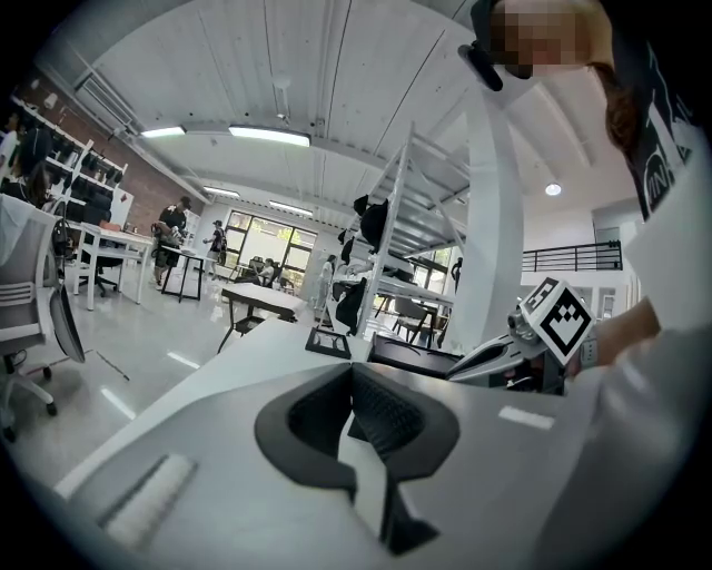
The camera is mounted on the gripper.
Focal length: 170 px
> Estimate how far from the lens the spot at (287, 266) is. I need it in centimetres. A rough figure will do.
424 centimetres
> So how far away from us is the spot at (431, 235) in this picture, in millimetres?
1149 millimetres
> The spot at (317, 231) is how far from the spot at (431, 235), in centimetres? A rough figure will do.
378 centimetres
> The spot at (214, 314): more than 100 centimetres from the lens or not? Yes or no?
yes
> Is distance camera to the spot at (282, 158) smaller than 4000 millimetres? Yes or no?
yes
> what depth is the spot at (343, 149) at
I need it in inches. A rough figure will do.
82 inches
